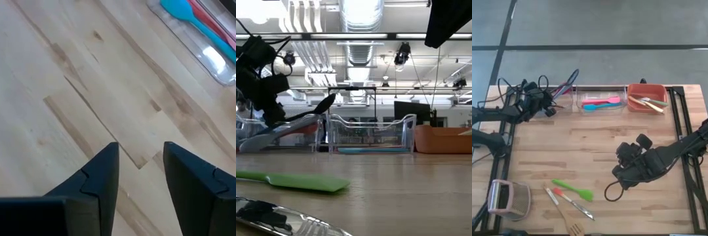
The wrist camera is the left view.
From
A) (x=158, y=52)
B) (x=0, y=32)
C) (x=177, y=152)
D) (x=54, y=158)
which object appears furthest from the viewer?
(x=158, y=52)

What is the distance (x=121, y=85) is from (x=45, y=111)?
0.11 metres

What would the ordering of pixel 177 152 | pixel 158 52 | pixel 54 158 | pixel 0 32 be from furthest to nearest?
1. pixel 158 52
2. pixel 0 32
3. pixel 54 158
4. pixel 177 152

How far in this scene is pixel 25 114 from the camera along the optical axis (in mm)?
279

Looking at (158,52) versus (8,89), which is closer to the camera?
(8,89)

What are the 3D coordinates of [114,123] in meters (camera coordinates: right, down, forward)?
(-0.005, 0.008, 0.301)

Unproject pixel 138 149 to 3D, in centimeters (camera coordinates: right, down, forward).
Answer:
(2.9, 4.4, 29.8)

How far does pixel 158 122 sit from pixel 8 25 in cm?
26.0

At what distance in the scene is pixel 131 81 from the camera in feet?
1.07

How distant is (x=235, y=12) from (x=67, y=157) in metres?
0.43

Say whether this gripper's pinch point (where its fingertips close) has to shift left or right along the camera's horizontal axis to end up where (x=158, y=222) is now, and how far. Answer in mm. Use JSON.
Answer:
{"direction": "right", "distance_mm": 38}

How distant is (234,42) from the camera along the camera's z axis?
0.38 m

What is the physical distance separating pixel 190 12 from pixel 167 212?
0.34 metres

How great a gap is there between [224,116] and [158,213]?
19.0 cm

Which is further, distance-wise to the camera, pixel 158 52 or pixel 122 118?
pixel 158 52

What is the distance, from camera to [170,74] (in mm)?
347

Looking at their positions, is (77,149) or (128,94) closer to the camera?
(77,149)

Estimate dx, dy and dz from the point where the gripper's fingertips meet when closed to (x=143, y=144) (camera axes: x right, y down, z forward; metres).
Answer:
(0.022, 0.019, 0.193)

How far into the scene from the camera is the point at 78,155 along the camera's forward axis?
278 millimetres

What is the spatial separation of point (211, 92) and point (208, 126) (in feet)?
0.20

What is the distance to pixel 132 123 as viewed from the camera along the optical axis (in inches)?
12.10

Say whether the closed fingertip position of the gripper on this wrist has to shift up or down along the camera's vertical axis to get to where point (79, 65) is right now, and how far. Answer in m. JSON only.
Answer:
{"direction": "up", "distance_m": 0.096}

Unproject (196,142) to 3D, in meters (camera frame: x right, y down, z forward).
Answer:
(0.120, 0.037, 0.321)

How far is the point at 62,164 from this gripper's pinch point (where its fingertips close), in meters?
0.19

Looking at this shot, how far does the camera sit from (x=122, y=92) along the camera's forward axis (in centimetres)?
31.9

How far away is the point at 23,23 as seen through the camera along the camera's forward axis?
0.32 metres

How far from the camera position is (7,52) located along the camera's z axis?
0.30m
